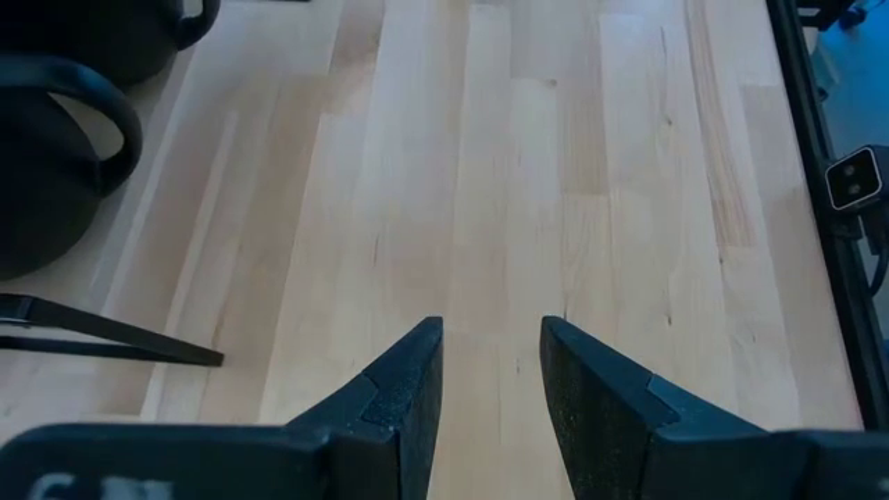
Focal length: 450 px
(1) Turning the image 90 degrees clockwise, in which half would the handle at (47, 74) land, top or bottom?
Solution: top
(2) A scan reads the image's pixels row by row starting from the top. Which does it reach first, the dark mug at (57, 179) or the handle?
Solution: the handle
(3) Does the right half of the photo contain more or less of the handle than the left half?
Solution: less
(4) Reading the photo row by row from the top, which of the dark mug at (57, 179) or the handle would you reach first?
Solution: the handle
